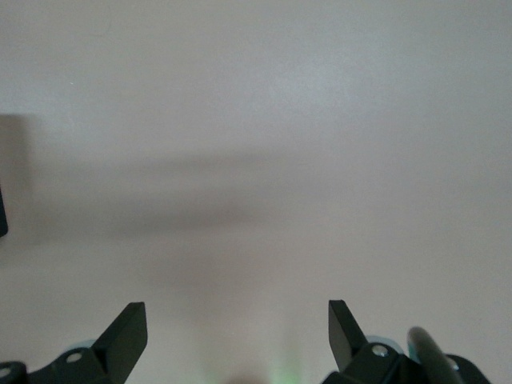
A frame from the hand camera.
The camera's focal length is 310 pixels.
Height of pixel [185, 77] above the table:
0 inches.
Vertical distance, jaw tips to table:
16 inches.
